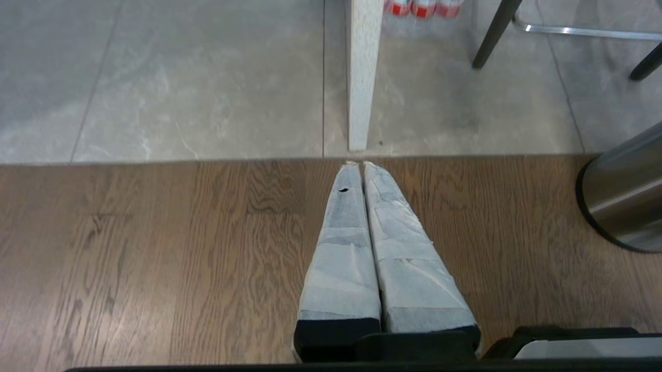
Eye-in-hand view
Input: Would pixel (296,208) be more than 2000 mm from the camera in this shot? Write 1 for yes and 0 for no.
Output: 0
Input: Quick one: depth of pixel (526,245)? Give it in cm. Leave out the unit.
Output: 70.8
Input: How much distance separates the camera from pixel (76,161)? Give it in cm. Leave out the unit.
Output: 81.7
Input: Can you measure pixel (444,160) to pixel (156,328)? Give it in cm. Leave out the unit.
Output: 71.9
